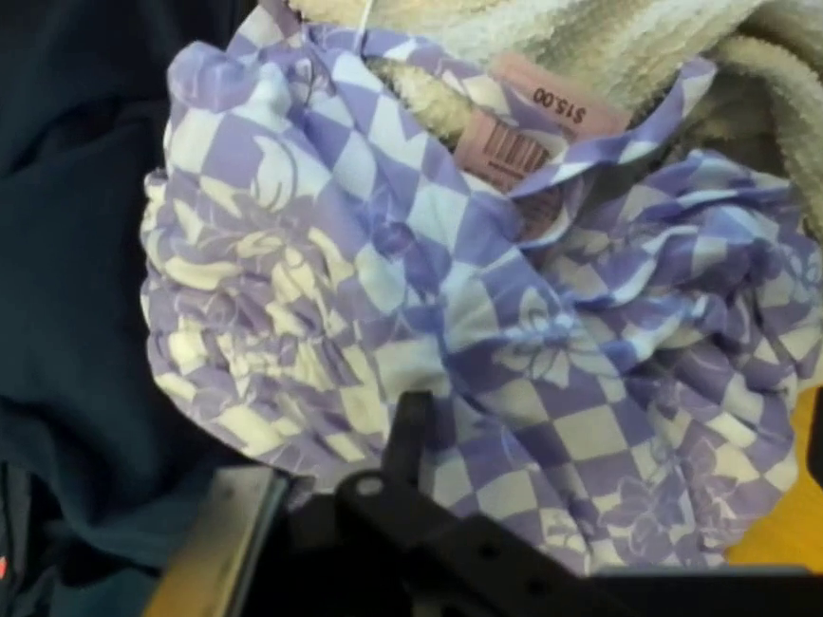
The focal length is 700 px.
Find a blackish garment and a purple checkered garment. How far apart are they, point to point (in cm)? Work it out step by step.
Blackish garment: at (56, 463), depth ≈ 23.2 cm
Purple checkered garment: at (330, 229), depth ≈ 15.4 cm
Difference across the image ≈ 12.9 cm
Depth difference = 23.2 − 15.4 = 7.8 cm
Straight-line distance = √(difference across the image² + depth difference²) = √(12.9² + 7.8²) = 15.1 cm
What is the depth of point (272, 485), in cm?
11.2
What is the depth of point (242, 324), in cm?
17.6
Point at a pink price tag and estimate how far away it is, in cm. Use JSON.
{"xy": [498, 155], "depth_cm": 18.1}
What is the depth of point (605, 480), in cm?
16.7
